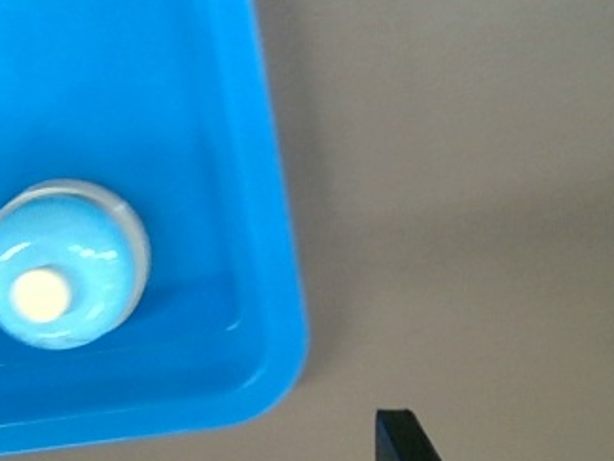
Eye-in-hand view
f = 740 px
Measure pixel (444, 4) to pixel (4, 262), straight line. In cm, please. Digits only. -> 18.7
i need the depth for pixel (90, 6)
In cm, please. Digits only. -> 26.3
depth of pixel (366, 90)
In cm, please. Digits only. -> 28.2
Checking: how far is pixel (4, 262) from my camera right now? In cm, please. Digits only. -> 25.4
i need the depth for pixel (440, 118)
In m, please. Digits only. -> 0.287
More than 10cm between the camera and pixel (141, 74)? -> Yes
